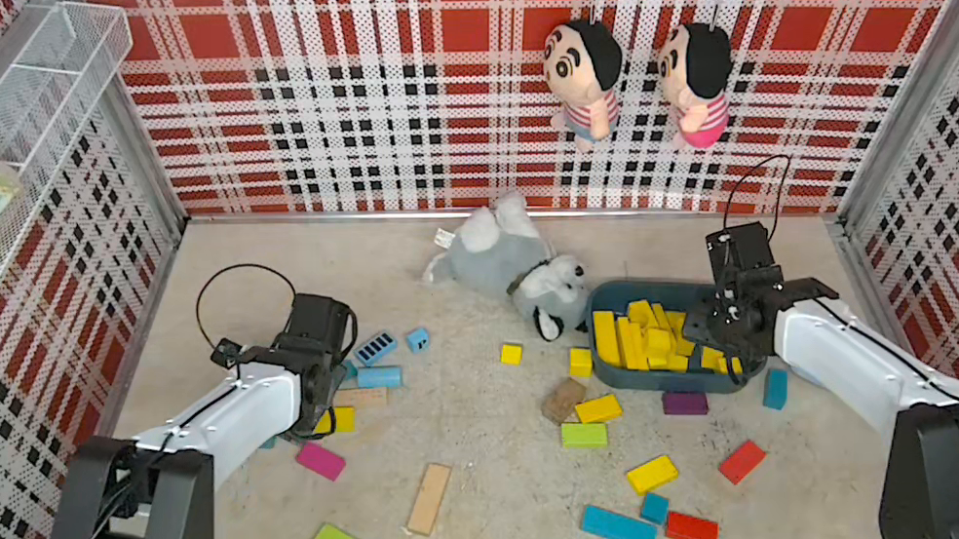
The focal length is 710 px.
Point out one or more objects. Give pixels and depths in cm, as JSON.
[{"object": "blue striped block", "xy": [378, 344], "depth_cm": 105.4}, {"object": "long natural wood block", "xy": [423, 519], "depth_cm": 89.2}, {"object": "long teal block", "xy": [607, 523], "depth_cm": 89.2}, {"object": "red rectangular block", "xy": [701, 533], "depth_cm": 88.6}]
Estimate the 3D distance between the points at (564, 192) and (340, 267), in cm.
41.5
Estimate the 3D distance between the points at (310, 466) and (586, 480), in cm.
36.7
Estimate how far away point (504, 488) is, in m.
0.932
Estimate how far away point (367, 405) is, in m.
0.995
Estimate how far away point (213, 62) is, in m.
1.043
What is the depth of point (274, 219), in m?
1.281
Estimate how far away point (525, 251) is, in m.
1.068
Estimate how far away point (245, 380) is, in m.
0.629
